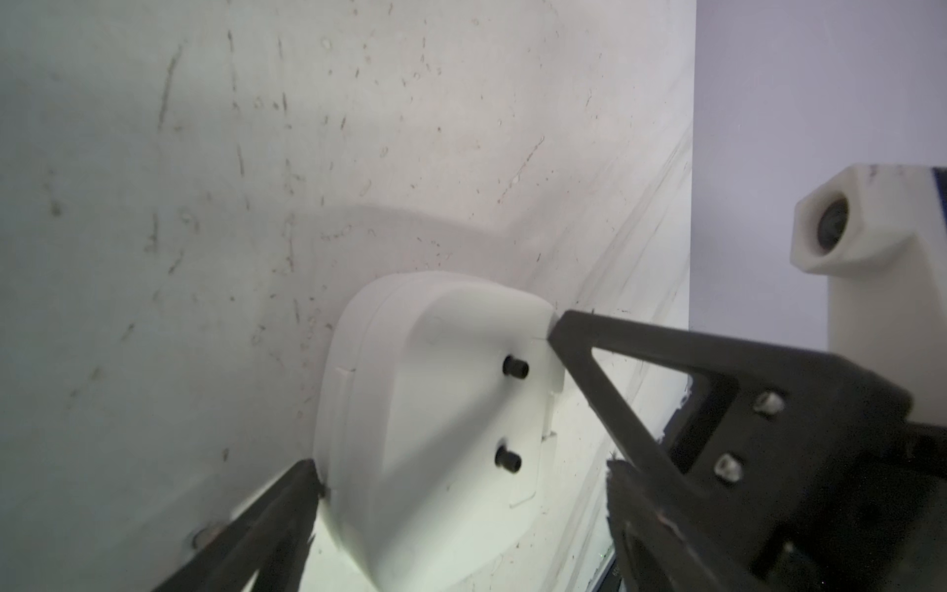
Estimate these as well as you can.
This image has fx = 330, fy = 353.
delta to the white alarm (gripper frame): left by 9mm, up by 15mm and forward by 10mm
